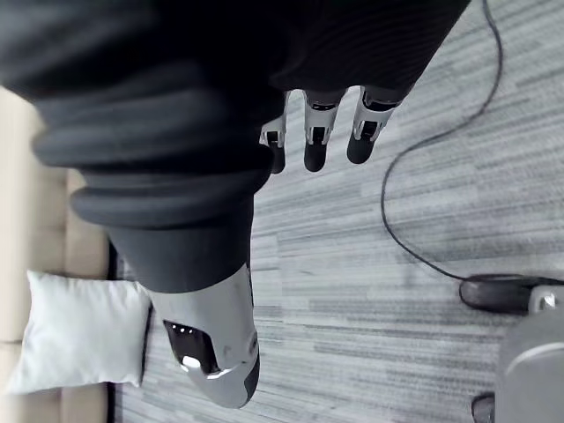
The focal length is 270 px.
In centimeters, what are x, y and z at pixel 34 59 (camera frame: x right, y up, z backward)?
(-3.8, 2.5, -4.1)

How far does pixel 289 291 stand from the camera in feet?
2.40

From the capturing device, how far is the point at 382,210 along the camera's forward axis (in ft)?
2.05

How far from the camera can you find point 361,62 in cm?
7.2

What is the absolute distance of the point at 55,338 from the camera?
0.91 m

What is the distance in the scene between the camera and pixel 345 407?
621mm

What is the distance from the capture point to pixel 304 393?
67.8cm

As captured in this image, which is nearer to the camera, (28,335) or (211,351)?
(211,351)

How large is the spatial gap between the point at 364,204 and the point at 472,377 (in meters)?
0.40

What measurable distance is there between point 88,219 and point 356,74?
0.263ft

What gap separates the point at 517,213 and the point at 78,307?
131.0 cm

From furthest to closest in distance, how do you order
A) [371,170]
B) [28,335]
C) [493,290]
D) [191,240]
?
[28,335]
[371,170]
[493,290]
[191,240]

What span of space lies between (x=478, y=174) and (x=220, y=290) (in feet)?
2.08

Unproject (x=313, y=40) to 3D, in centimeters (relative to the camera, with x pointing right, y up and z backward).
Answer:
(0.8, 4.0, -5.9)

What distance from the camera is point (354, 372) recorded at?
0.62 meters

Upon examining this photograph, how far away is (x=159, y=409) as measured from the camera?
95.6 centimetres

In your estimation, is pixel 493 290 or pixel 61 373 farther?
pixel 61 373

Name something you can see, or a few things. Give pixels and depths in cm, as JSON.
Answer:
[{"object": "white cushion", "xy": [80, 342], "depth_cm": 94.7}]
